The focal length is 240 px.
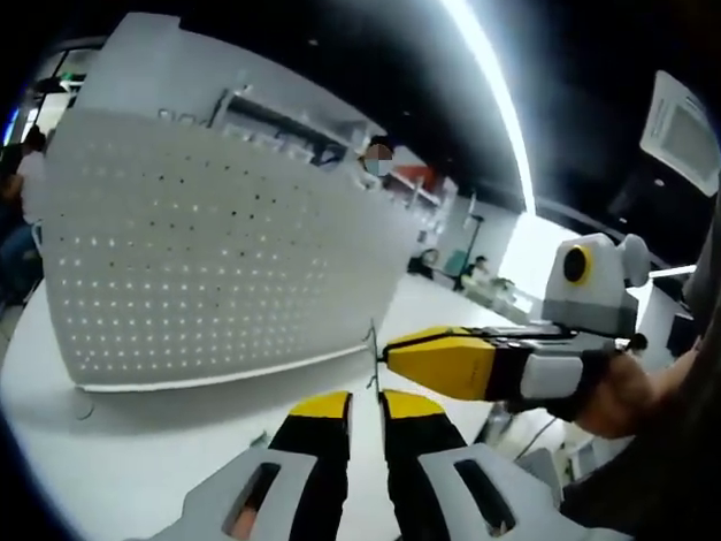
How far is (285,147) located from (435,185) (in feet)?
10.879

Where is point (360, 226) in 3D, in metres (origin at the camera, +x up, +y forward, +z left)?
(0.081, 0.443, 0.000)

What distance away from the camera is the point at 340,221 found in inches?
15.99

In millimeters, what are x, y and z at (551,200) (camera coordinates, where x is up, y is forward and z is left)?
(1338, 3436, -3595)

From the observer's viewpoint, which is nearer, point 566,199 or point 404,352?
point 404,352

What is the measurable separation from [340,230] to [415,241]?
10.26 inches

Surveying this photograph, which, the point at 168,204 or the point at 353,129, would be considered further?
the point at 353,129

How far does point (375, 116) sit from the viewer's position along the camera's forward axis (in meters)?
3.154

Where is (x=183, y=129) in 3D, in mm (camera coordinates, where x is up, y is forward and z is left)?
(154, 179, 192)

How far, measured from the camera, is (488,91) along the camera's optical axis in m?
1.971

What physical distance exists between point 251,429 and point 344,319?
0.304m

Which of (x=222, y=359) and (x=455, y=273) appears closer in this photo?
(x=222, y=359)

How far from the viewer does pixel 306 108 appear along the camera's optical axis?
2467 mm

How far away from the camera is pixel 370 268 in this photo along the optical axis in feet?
1.704

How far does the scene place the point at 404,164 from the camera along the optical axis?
385.8 centimetres

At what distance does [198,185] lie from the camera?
22.3 cm

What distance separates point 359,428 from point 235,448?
0.697ft

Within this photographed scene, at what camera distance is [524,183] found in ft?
10.238

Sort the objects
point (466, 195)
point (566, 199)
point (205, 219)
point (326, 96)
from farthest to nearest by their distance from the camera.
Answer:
point (466, 195) → point (566, 199) → point (326, 96) → point (205, 219)

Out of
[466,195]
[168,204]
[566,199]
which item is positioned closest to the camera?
[168,204]

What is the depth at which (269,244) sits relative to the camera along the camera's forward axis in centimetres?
32.7

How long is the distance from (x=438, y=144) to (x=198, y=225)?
4228 mm

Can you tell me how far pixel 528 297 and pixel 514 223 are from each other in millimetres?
1583
